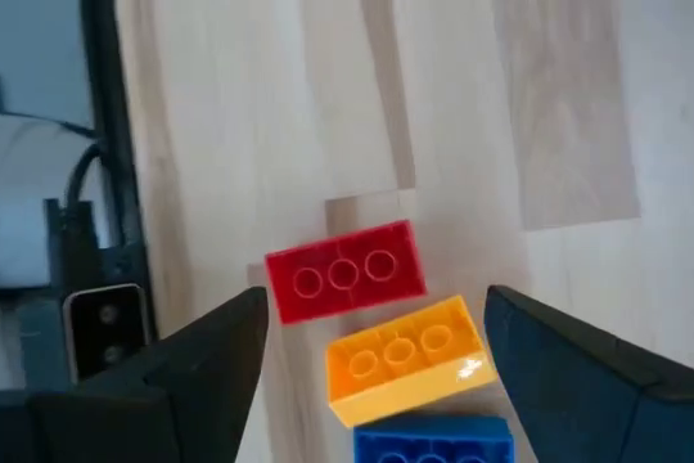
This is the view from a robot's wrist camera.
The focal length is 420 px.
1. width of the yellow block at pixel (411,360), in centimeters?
Maybe 3.5 centimeters.
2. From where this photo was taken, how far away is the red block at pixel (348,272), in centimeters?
Approximately 17.8 centimeters.
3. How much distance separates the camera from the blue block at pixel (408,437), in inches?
About 6.7 inches from the camera.
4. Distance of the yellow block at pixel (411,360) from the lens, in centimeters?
I'd say 16.8 centimeters.
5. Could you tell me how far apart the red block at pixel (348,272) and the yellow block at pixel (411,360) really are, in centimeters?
Roughly 4.4 centimeters in a straight line.
